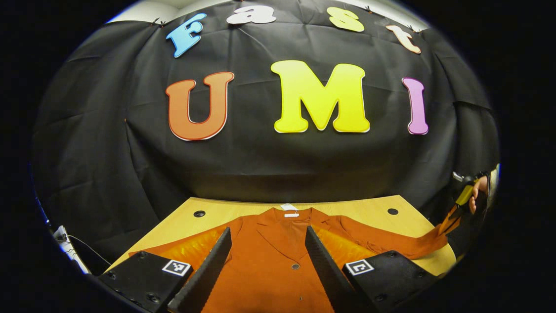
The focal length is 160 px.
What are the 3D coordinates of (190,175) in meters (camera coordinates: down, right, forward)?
(0.090, -0.388, 0.621)

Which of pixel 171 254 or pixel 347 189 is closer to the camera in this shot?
pixel 171 254

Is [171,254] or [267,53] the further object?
[267,53]

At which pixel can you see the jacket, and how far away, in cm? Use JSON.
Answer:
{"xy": [272, 275], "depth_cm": 27.4}

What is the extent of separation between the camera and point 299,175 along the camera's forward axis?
0.582m

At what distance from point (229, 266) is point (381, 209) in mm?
603

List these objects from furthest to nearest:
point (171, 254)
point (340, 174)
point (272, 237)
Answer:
point (340, 174)
point (272, 237)
point (171, 254)

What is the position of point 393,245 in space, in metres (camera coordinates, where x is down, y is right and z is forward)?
(0.274, 0.332, 0.287)

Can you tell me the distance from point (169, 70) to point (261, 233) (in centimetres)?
86.2

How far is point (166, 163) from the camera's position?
0.594 meters

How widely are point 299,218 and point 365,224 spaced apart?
0.248m

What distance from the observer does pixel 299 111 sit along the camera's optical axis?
50.6 centimetres

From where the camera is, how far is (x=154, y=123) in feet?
1.740

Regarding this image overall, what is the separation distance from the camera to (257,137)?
1.786 feet

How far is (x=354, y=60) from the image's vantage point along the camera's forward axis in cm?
44.6

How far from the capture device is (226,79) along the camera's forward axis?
0.505 meters

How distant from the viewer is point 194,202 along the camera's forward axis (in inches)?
26.06

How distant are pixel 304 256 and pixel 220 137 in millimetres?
521
